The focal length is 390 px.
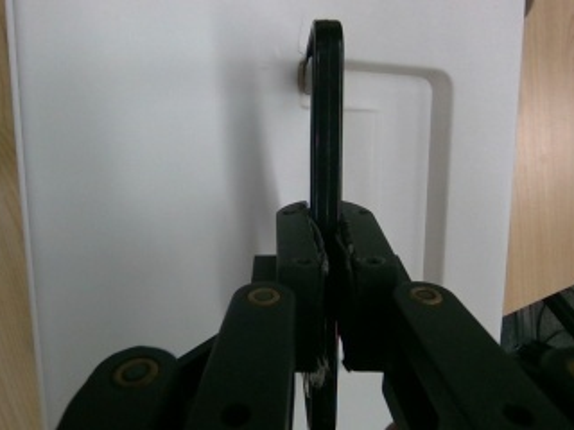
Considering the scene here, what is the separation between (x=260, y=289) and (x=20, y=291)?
0.586ft

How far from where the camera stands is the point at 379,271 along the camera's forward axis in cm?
7.7

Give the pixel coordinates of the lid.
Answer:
[153,180]

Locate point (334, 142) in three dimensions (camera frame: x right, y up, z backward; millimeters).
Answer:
(11, 17, -94)

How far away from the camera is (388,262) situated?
7.8 centimetres

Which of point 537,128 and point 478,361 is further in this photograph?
point 537,128

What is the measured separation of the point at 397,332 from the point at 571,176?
1.114 ft

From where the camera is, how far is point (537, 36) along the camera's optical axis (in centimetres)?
29.3

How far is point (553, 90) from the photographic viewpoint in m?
0.30

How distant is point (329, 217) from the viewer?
97 millimetres

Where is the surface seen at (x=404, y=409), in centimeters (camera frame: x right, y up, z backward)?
(2.1, -3.5, -6.9)

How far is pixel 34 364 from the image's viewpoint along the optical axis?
0.664 ft

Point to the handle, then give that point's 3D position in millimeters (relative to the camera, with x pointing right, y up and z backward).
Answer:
[325, 117], at (9, 23, -93)

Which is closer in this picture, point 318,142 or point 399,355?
point 399,355

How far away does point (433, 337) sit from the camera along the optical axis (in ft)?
0.20

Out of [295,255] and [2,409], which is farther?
[2,409]

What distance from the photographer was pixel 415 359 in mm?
62

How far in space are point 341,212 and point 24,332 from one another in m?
0.19

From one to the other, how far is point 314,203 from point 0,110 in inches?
6.79
